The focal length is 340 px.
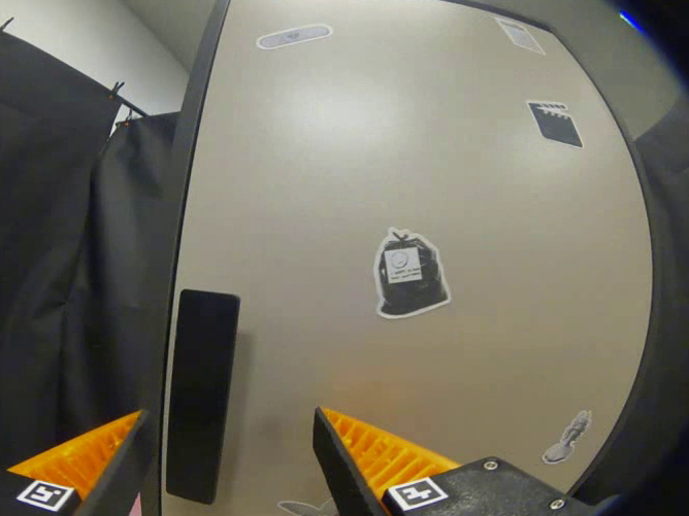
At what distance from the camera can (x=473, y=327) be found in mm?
181

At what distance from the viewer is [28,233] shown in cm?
60.0

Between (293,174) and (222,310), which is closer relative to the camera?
(222,310)

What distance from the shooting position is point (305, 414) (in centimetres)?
17.3

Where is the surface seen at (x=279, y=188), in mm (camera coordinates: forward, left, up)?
(192, 38, 47)

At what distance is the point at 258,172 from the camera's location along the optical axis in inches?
7.63

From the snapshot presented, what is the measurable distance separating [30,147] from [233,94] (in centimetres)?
92.2

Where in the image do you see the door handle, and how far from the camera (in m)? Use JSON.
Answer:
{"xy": [202, 394], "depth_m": 0.139}

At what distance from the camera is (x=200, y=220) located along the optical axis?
189 mm

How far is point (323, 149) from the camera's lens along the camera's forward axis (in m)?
0.196

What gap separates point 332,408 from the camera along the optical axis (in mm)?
173

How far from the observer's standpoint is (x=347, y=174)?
194 millimetres

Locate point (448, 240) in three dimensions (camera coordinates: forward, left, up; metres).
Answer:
(0.188, -0.062, 0.011)

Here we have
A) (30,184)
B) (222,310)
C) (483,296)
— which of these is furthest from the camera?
(30,184)

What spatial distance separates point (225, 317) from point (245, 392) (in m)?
0.065

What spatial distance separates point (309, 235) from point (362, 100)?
11.3 cm

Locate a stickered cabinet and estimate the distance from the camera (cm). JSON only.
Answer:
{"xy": [399, 300], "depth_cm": 18.3}

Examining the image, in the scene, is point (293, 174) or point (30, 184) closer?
point (293, 174)

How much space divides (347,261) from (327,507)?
18.6 centimetres
